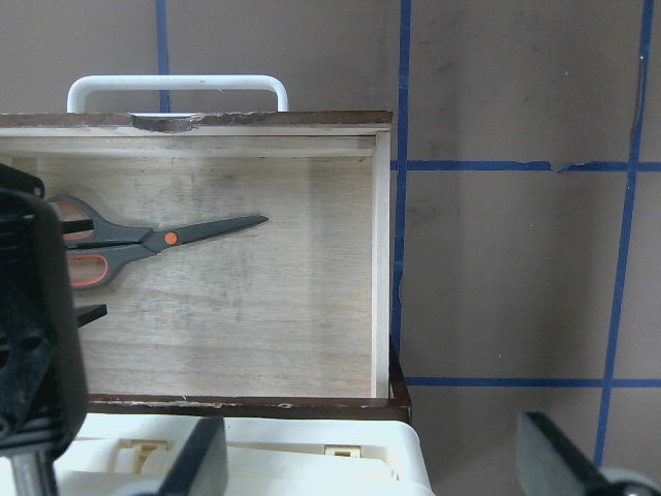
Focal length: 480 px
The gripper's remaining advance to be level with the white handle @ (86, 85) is 21.9 centimeters.
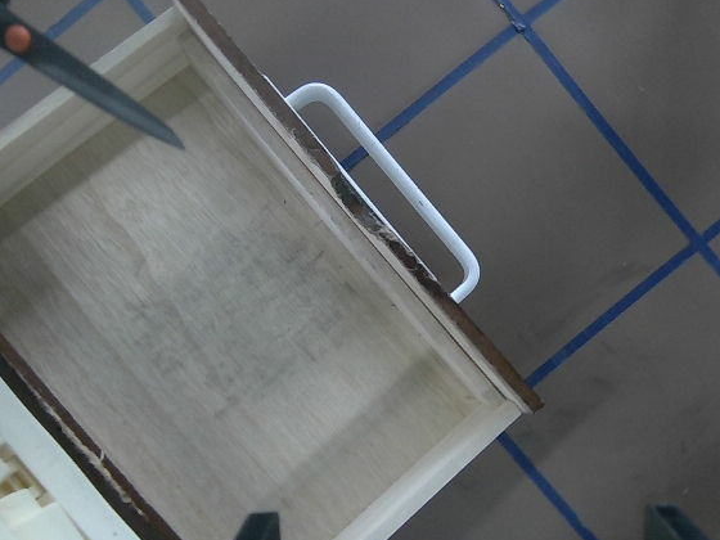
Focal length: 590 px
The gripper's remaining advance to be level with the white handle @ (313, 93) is 23.2 centimeters.
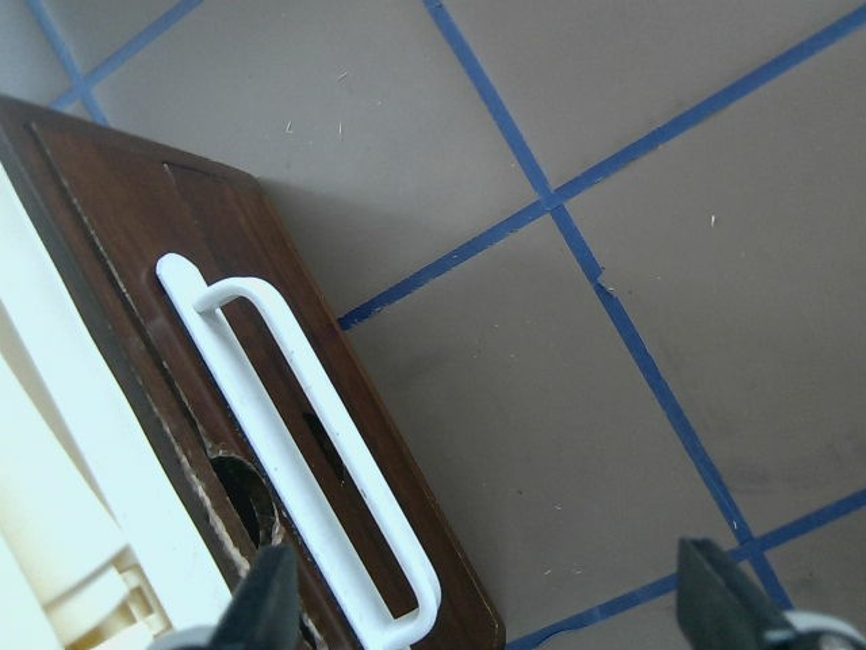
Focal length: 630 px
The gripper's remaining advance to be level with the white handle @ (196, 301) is 10.2 centimeters.
